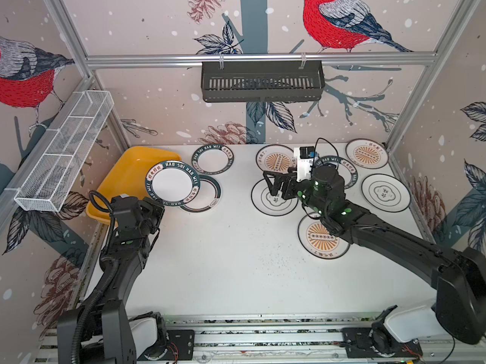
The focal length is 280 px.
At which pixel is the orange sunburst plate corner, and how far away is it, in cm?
(365, 154), 118.9 cm
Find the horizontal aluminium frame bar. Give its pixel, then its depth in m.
(93, 61), 0.942 m
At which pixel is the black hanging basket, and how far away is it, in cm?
(264, 81), 107.0 cm
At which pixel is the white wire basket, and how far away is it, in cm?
(50, 183), 71.6 cm
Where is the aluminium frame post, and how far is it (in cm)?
(66, 21), 82.7 cm
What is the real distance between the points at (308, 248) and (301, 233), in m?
0.06
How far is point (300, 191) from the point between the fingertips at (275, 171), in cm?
12.7
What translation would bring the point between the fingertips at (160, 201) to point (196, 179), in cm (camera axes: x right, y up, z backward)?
10.1, 6.8, -7.7
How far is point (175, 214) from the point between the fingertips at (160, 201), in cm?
15.1
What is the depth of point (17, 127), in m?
0.70
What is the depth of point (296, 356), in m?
0.73
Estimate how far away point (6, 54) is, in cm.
66.4
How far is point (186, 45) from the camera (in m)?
0.93
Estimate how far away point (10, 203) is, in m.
0.62
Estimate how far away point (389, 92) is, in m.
1.06
